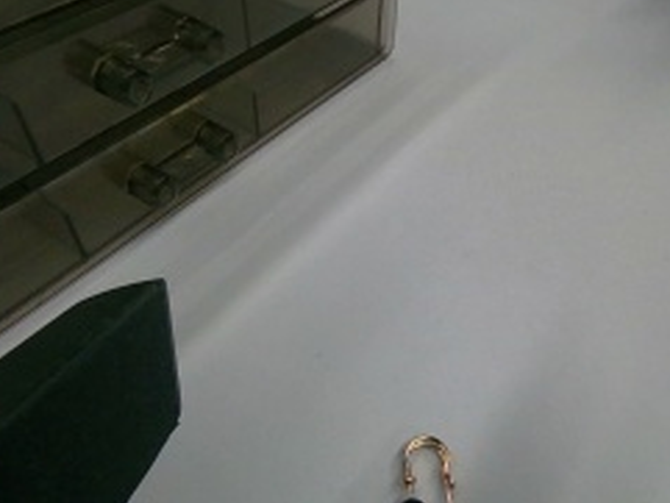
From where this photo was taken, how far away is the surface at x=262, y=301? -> The depth is 18.4 cm.
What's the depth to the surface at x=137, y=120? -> It's 17.2 cm away.
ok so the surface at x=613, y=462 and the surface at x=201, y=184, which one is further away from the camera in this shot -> It would be the surface at x=201, y=184.
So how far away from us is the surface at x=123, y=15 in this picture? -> Approximately 15.4 cm.
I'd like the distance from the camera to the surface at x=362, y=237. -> That's 20.0 cm.
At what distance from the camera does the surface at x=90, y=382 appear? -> Depth: 7.1 cm.
